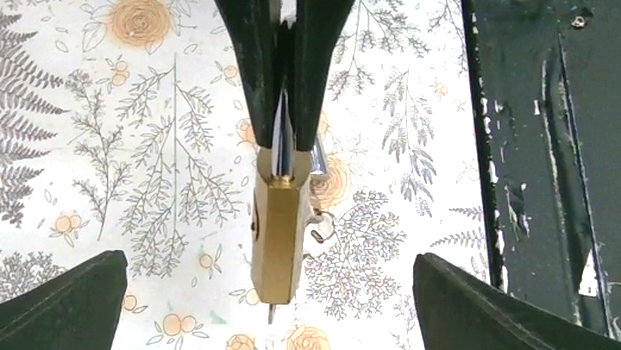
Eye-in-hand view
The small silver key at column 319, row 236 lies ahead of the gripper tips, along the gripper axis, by 10.7 cm.
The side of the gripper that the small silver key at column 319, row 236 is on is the right.
